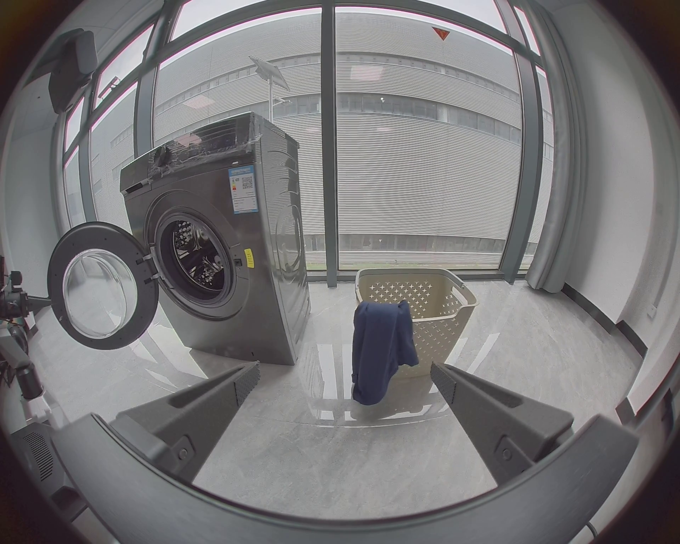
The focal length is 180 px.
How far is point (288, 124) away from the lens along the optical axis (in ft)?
2.91

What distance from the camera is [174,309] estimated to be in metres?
0.58

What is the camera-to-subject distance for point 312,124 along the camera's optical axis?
88.3 cm

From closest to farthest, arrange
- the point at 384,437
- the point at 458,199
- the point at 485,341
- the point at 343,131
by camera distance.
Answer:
1. the point at 384,437
2. the point at 485,341
3. the point at 343,131
4. the point at 458,199

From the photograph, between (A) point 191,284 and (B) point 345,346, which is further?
(B) point 345,346

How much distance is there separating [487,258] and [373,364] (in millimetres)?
1464

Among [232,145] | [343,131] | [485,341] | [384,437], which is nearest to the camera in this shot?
[232,145]

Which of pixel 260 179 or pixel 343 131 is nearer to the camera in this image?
pixel 260 179

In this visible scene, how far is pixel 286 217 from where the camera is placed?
1.892 feet

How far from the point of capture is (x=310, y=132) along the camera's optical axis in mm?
904

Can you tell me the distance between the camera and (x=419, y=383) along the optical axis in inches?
23.40

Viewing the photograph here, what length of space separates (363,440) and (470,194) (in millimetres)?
1490

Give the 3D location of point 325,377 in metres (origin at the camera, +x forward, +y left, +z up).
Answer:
(0.644, 0.059, -0.407)

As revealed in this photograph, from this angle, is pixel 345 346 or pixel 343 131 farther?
pixel 343 131

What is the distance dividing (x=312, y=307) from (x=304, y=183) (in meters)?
0.74

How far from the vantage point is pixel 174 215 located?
16.23 inches

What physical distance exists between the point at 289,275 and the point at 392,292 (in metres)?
0.41

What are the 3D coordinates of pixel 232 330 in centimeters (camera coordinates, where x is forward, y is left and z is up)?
(59.4, 39.3, -21.7)

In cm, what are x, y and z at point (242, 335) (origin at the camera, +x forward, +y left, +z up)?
(60.2, 35.7, -23.4)

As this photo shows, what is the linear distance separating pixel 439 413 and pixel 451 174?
4.286 feet

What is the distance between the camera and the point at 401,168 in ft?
3.35

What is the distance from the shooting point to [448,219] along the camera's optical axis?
3.807 feet

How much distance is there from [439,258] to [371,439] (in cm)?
124.7
